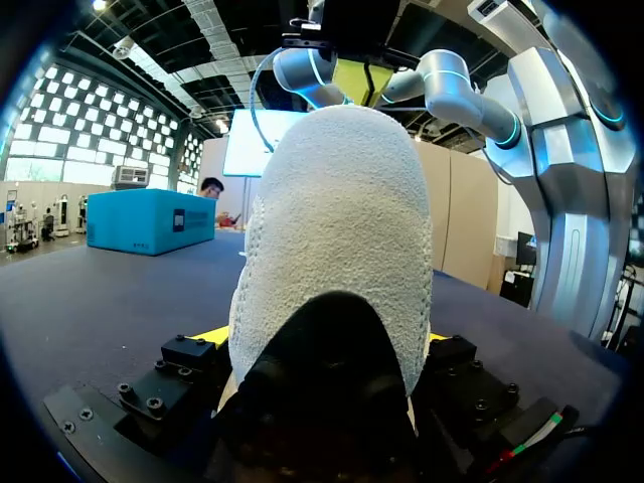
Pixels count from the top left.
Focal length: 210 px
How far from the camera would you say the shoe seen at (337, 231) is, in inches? About 2.4 in.
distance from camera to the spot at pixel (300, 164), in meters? About 0.067 m.
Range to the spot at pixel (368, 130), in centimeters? About 6.8 cm.
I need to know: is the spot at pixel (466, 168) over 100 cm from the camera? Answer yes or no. Yes.
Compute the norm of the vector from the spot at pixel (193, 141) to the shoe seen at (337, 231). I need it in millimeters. About 6949 mm.
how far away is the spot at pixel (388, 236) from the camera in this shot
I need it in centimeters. About 6.1 cm.
